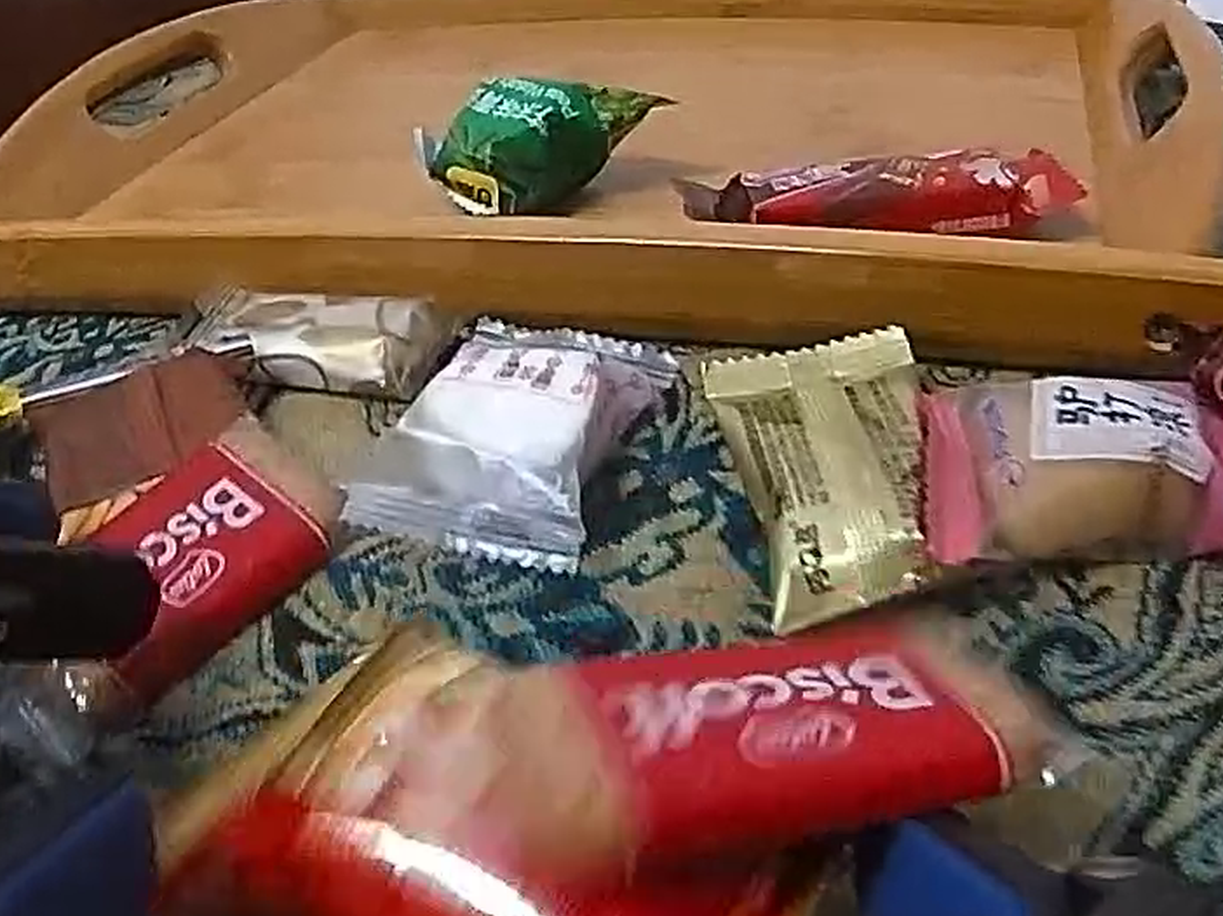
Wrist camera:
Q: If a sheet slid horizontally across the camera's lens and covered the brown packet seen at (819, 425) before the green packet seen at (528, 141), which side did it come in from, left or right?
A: right
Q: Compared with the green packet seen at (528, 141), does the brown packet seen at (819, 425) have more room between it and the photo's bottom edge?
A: no
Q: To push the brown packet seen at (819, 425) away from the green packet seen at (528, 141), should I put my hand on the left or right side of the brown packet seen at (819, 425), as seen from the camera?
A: left
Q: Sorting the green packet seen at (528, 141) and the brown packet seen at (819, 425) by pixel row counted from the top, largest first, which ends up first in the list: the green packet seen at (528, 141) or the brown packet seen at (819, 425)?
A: the brown packet
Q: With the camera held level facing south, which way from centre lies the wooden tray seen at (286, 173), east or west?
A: east
